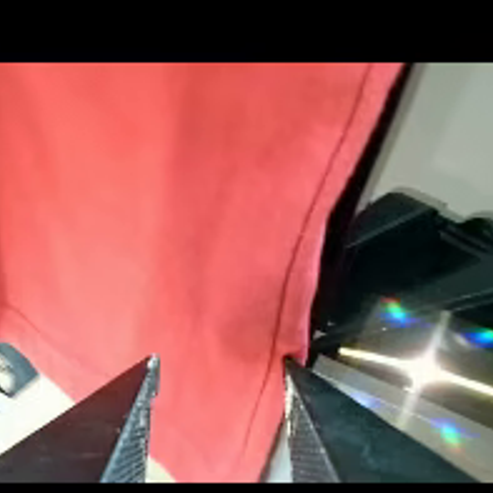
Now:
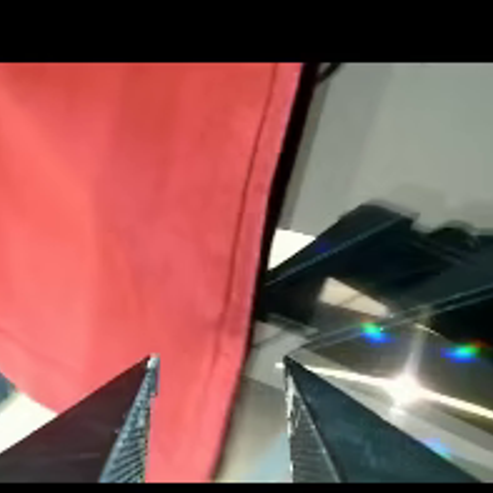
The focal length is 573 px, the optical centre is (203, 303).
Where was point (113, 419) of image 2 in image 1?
on the gripper
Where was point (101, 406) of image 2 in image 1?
on the gripper
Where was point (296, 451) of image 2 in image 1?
on the gripper
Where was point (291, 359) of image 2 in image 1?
moved
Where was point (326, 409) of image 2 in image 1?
on the gripper
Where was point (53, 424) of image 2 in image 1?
on the gripper
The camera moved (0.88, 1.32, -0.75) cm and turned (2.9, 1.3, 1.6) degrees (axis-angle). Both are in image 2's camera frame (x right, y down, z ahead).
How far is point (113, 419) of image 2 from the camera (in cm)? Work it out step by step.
Same point in image 1: it moves with the camera, so can't triangulate
Depth ≈ 12.6 cm
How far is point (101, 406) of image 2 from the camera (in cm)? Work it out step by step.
Same point in image 1: it moves with the camera, so can't triangulate
Depth ≈ 13.2 cm
